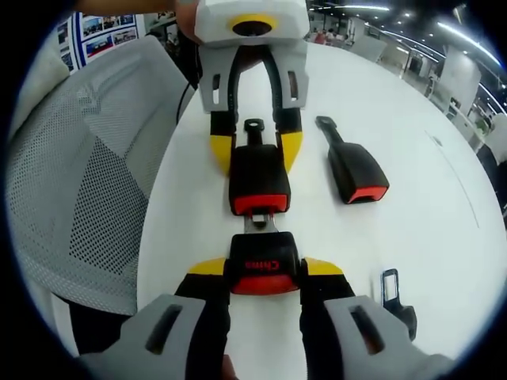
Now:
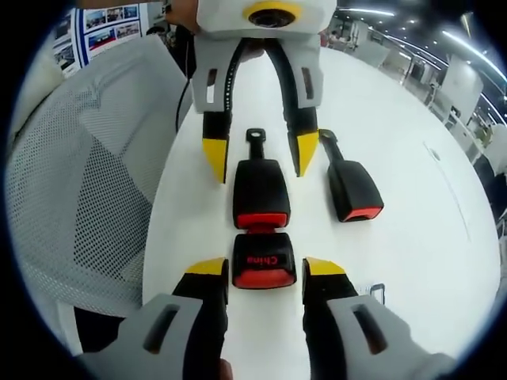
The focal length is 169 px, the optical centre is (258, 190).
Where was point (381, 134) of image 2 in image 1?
[380, 121]
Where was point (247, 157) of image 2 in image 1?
[245, 144]
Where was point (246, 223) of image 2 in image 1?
[244, 207]
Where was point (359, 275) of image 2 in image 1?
[367, 258]
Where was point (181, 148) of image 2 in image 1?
[180, 140]
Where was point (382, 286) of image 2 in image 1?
[394, 271]
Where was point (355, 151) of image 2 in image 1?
[355, 137]
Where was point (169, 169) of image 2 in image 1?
[168, 160]
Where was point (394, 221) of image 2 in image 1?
[400, 203]
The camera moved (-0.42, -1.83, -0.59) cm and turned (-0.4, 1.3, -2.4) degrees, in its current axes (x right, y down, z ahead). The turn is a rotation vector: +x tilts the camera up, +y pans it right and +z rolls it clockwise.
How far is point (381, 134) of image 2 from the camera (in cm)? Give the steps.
Match in image 1: (380, 121)
Lens distortion: too large to triangulate
Depth ≈ 29.0 cm
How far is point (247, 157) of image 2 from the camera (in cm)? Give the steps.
Match in image 1: (245, 144)
Lens distortion: small
Corrected for the turn = (245, 144) rotated by (0.4, -1.3, 2.4) degrees = (243, 142)
Disparity in y = 142 - 157 = -15 px
Pixels from centre = 142 - 190 = -48 px
Depth = (focal length · move down - pixels from centre · move ahead) / disparity = (169 · (-1.83) - (-48) · (-0.59)) / (-15) = (-309.27 - 28.32) / (-15) = -337.59 / (-15) = 22.5 cm
